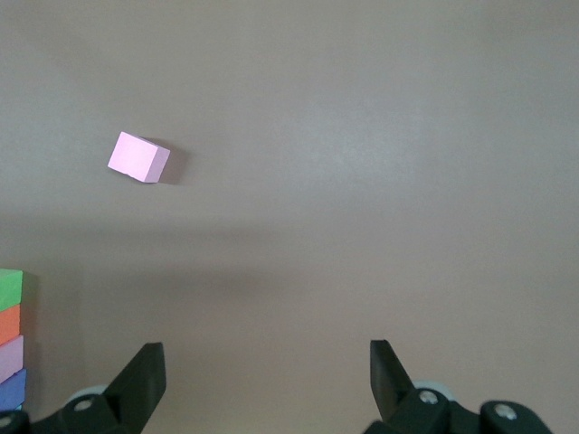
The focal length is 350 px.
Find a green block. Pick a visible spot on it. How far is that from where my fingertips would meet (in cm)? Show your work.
Where the fingertips would meet: pixel (268, 345), depth ≈ 16.4 cm
Green block: pixel (11, 278), depth ≈ 59.7 cm
Forward = object depth - fingertip depth = 59.7 - 16.4 = 43.3 cm
Right of the fingertips ≈ -47.3 cm
Down from the fingertips ≈ 4.3 cm
Distance = sqrt(forward^2 + right^2 + down^2) = sqrt(43.3^2 + (-47.3)^2 + 4.3^2) = 64.3 cm
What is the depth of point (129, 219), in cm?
61.2
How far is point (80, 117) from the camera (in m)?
0.592
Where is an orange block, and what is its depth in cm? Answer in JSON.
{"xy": [11, 316], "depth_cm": 60.6}
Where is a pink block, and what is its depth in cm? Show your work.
Location: (139, 158)
Edge pixels: (131, 177), (146, 140)
Span in pixels = sqrt((146 - 131)^2 + (177 - 140)^2) = 40 px
Physical span ≈ 6.2 cm
Distance = focal length * physical span / span in pixels = 350 * 6.2 / 40 = 54.2 cm
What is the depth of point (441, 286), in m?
0.623
